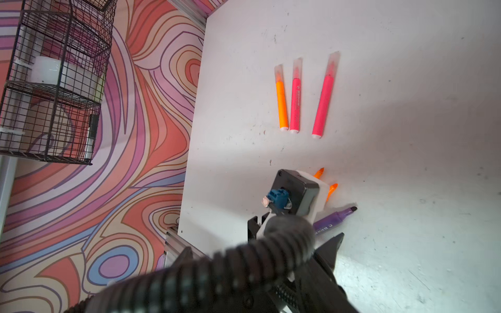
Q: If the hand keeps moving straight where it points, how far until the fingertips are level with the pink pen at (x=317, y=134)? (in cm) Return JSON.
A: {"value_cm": 21.8}
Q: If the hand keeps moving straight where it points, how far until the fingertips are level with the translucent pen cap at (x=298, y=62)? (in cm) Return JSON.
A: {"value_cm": 32.8}
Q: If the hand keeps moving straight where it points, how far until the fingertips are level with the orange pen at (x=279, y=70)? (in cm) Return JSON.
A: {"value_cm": 35.1}
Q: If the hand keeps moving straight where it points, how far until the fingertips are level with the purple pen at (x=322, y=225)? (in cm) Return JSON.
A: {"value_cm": 13.2}
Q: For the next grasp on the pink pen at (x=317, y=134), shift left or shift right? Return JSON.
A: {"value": "right"}
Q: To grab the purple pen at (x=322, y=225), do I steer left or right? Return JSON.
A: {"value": "right"}
